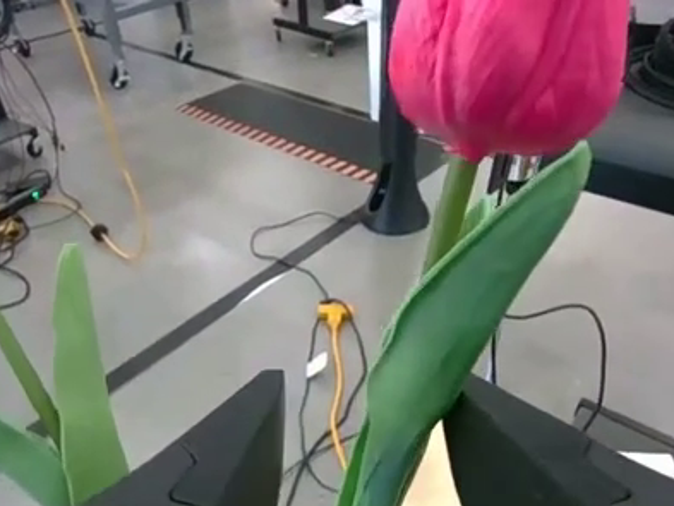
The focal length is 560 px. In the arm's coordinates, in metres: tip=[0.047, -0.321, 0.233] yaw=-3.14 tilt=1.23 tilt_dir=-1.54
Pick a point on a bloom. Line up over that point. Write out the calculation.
Bloom: at (506, 69)
Where the gripper would land: (379, 400)
Offset right in the image ≈ 0.020 m
Offset up in the image ≈ 0.012 m
Image right, in the arm's axes = (cos(yaw), sin(yaw)) = (cos(-3.14), sin(-3.14)) = (-1.000, -0.002)
Image up, in the arm's axes = (-sin(yaw), cos(yaw)) = (0.002, -1.000)
Move = offset right × image right + offset up × image up = 0.020 × (-1.000, -0.002) + 0.012 × (0.002, -1.000) = (-0.020, -0.012) m
Goal = tip + move = (0.047, -0.321) + (-0.020, -0.012) = (0.027, -0.333) m
Length of the move = √((-0.020)² + (-0.012)²) = 0.023 m
Lined up already (within 0.02 m)? 0.023 ≥ 0.02, so no
